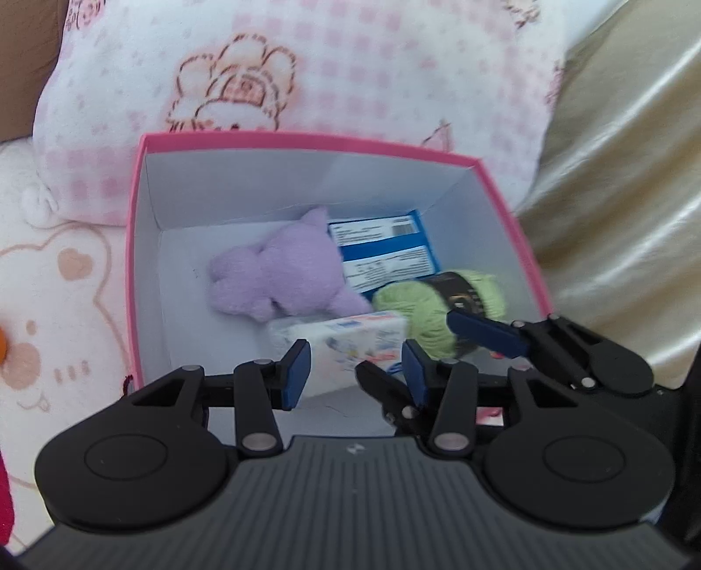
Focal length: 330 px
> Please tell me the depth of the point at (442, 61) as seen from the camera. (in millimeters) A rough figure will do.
268
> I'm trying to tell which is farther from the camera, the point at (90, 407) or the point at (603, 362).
point at (90, 407)
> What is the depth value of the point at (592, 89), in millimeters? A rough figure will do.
435
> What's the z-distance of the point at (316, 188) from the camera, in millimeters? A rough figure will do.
261
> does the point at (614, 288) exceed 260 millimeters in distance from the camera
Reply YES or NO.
YES
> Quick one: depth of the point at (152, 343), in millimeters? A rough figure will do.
152
